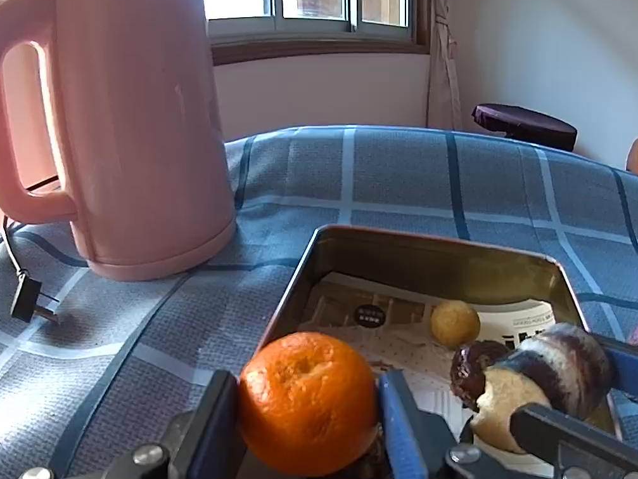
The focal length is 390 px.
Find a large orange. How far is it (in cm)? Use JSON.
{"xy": [309, 408], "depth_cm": 10.3}
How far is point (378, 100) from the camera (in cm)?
172.7
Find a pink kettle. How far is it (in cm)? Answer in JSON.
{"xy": [119, 39], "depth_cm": 18.3}
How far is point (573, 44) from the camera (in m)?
1.566
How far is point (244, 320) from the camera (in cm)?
22.4
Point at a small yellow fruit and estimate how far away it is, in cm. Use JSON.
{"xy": [453, 319], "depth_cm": 19.2}
